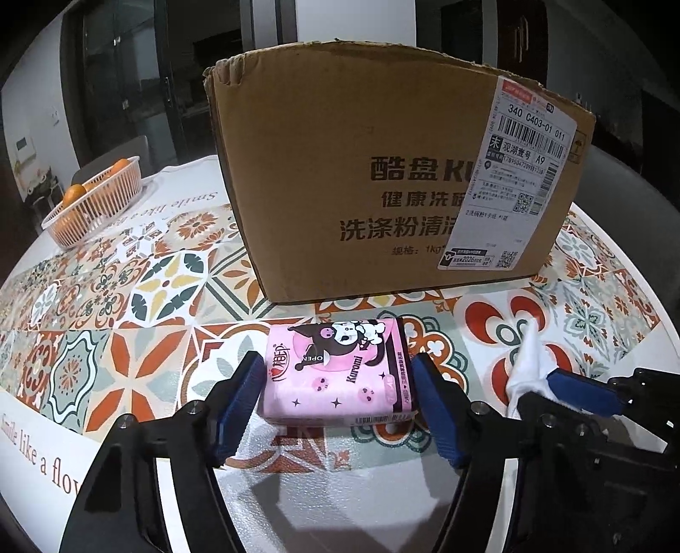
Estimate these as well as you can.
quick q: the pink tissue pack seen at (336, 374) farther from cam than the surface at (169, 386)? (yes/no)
no
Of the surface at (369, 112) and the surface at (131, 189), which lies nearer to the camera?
The surface at (369, 112), it seems.
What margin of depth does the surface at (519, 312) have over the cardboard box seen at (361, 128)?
6.5 centimetres more distance.
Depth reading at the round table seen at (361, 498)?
I'd say 9.2 centimetres.
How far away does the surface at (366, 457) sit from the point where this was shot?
Looks like 10.6 centimetres.
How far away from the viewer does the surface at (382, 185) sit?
11.6 centimetres or so.
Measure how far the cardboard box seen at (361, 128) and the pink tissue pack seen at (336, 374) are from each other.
It's about 10.7 centimetres.
